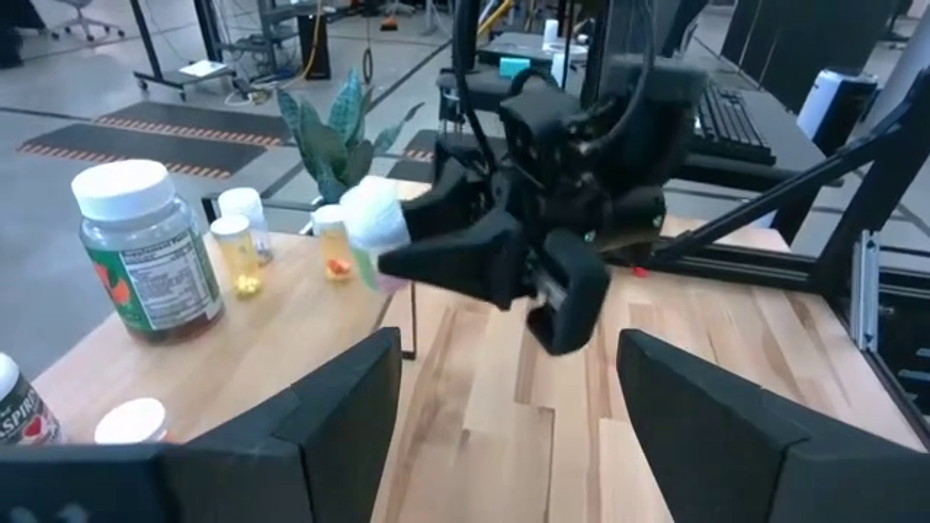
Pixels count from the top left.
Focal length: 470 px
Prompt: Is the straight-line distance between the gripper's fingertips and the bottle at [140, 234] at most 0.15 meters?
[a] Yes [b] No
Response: [b] No

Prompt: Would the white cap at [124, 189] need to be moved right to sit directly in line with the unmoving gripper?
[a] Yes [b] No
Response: [a] Yes

